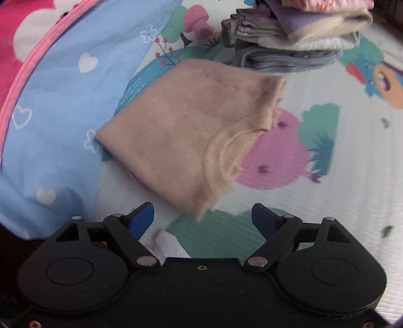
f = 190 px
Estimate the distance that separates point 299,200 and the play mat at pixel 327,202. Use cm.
4.2 cm
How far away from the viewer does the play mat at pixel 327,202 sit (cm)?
20.0 cm
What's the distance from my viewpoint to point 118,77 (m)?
0.294 m
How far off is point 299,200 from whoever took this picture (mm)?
212 mm
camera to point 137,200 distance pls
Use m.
0.267 m
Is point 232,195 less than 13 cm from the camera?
no
